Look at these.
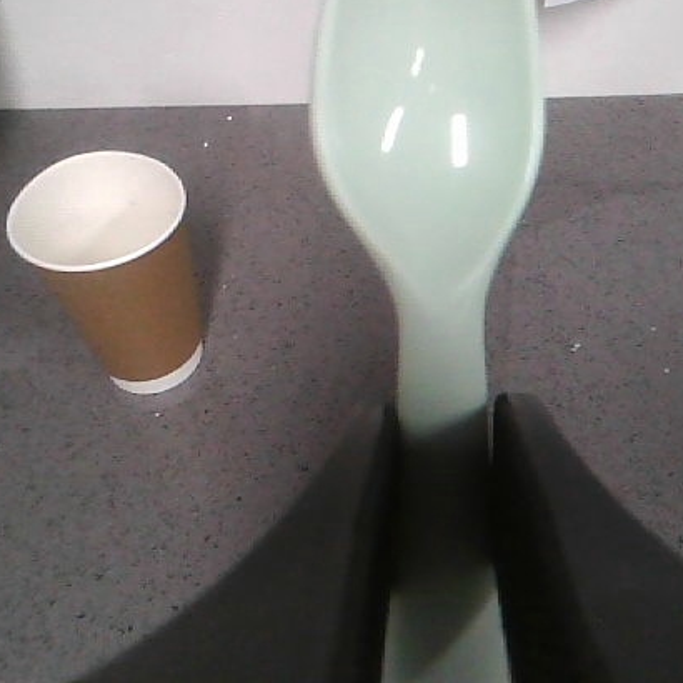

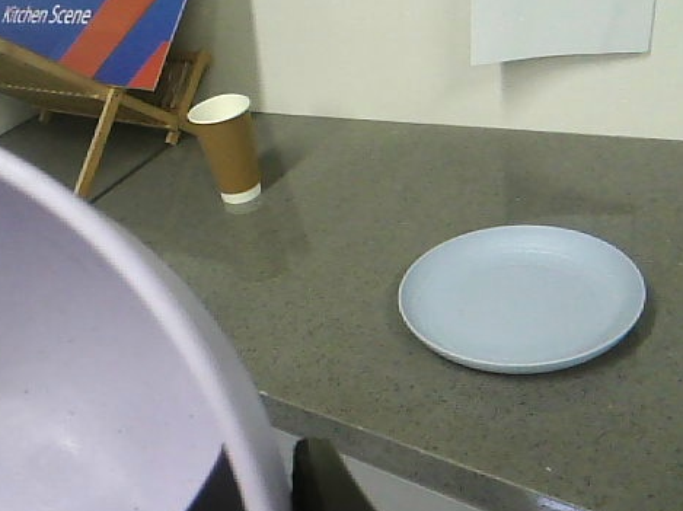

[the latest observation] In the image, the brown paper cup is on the left.
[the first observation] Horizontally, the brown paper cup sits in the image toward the left.
